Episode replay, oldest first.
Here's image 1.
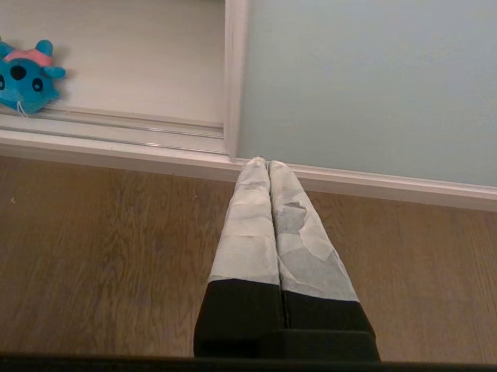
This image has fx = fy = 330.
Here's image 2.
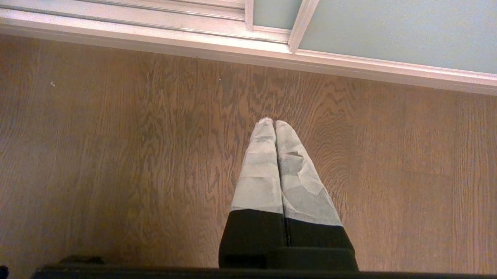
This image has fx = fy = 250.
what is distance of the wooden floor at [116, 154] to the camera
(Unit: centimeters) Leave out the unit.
60.4
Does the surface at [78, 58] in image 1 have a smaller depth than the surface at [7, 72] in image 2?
no
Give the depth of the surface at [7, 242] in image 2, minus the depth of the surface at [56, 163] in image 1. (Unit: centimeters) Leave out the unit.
-20.1
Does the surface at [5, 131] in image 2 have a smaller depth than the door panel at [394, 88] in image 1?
no
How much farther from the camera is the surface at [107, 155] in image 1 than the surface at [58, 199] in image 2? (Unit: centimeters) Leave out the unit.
16.0
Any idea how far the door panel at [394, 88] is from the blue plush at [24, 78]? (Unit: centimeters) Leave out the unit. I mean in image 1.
72.3
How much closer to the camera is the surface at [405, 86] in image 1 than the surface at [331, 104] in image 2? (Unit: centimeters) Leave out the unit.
12.8
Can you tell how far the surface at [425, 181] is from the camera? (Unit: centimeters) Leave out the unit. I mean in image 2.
65.0
